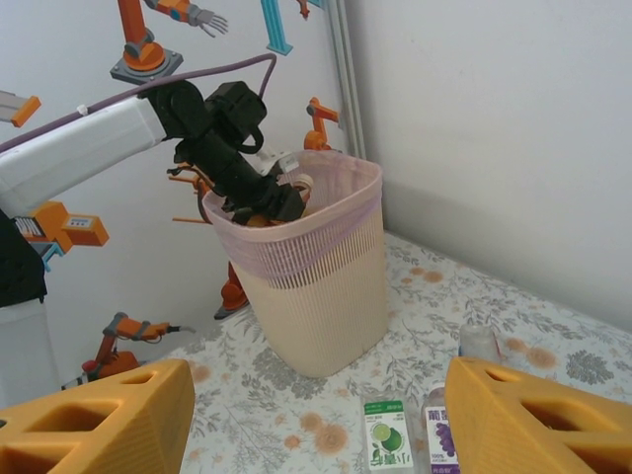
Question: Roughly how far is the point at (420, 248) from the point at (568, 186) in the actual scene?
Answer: ~0.351 m

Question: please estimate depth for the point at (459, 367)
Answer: ~0.086 m

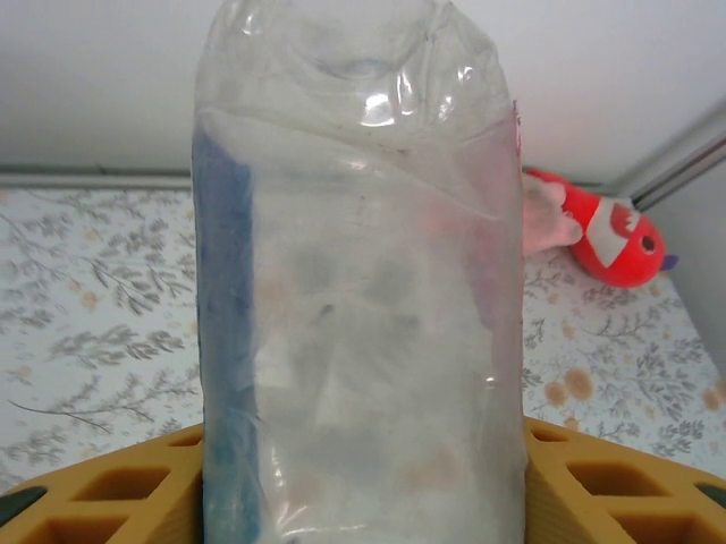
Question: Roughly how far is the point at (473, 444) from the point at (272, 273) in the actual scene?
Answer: ~0.040 m

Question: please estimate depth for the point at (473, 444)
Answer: ~0.067 m

